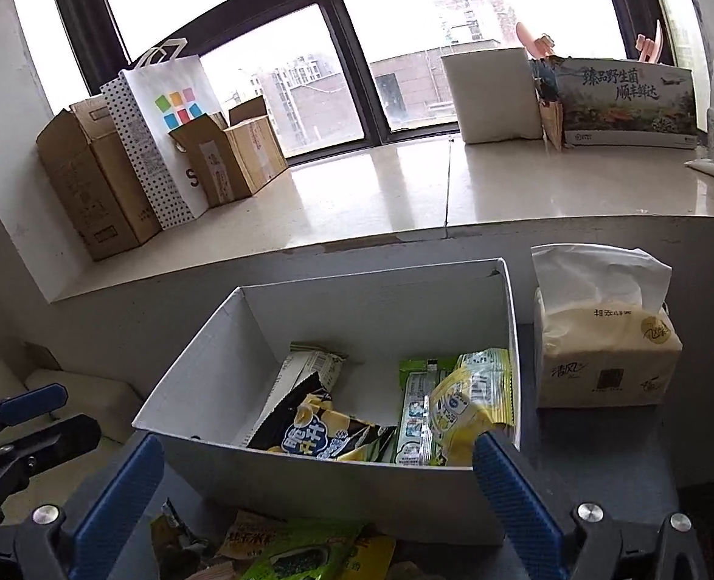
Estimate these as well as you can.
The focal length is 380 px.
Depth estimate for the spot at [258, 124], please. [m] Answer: 0.823 m.
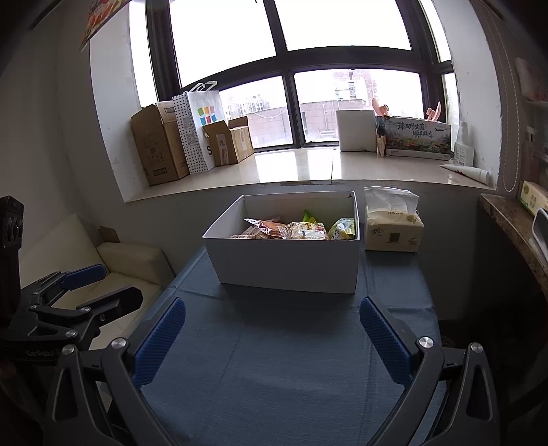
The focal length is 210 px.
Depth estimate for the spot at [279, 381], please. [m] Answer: 0.250 m.
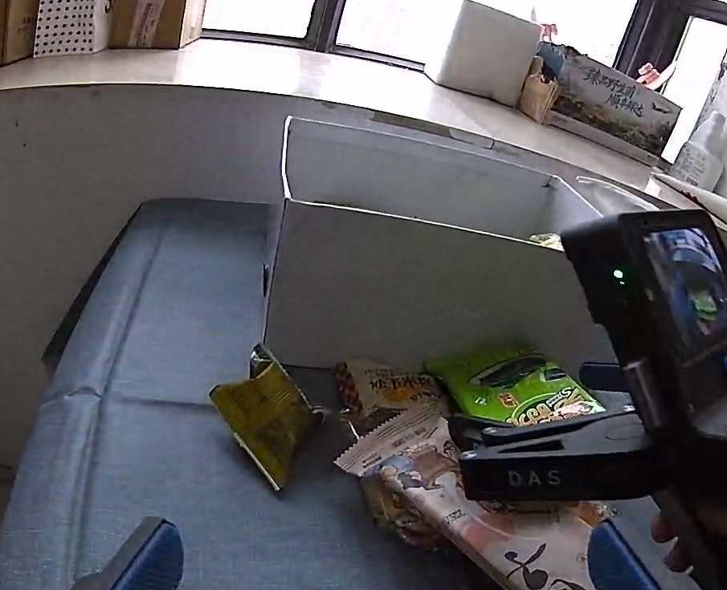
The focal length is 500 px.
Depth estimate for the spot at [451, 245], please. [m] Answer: 0.298 m.
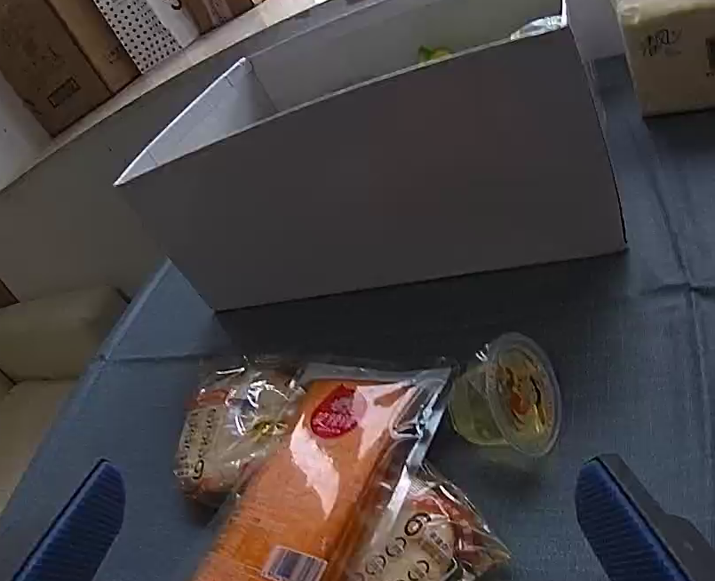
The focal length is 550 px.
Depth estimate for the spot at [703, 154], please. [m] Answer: 0.273 m.
